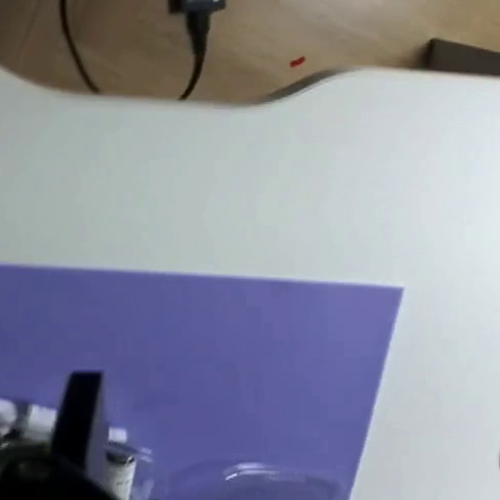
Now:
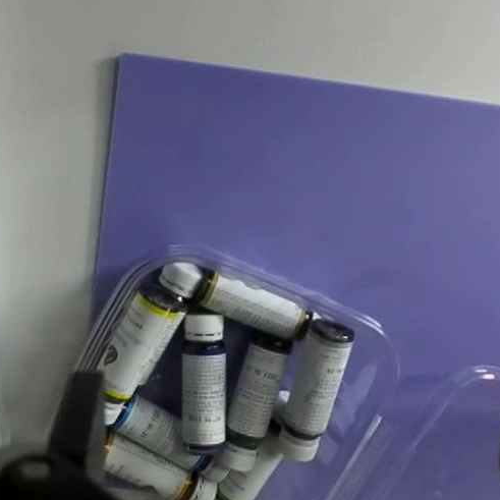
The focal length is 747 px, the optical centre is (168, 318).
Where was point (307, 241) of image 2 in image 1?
hidden
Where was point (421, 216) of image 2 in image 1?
[184, 355]
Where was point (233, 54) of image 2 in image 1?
[23, 255]
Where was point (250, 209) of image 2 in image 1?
[51, 361]
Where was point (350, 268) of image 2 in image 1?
[136, 395]
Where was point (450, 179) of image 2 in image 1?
[203, 329]
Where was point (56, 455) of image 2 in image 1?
on the gripper
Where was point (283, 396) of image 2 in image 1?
hidden
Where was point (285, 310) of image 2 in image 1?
hidden
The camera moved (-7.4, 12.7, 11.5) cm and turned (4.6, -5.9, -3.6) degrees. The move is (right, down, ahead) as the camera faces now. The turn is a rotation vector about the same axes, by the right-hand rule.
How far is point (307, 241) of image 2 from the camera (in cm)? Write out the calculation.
In image 1: hidden, so can't triangulate
Estimated depth ≈ 41.1 cm
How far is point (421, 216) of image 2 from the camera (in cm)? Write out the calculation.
In image 1: (184, 355)
Lens distortion: small
Corrected for the turn = (184, 355) rotated by (-4.6, 5.9, 3.6) degrees = (257, 419)
Parallax in y = 419 - 216 = 203 px
Pixels from centre = 419 - 318 = 101 px
Depth = (focal length × move down - pixels from centre × move ahead) / parallax = (747 × 12.7 - 101 × 11.5) / 203 = (9486.9 - 1161.5) / 203 = 8325.4 / 203 = 41.0 cm
